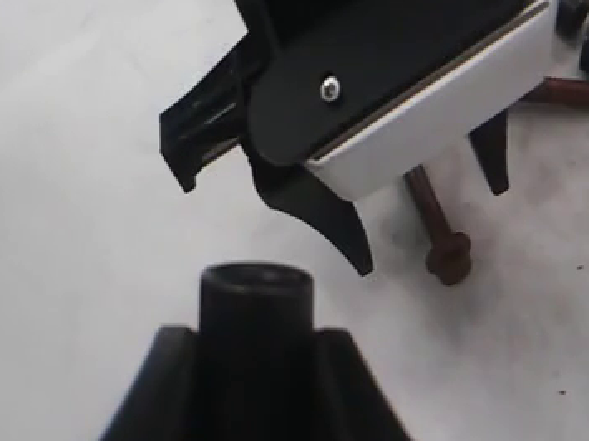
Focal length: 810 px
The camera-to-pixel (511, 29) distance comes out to 18 centimeters.
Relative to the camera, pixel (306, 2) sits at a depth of 22 centimeters.
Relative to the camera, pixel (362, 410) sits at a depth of 10 centimeters.
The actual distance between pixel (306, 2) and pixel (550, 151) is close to 18 centimeters.
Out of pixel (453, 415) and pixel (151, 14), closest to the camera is pixel (453, 415).
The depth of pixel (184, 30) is 43 centimeters.
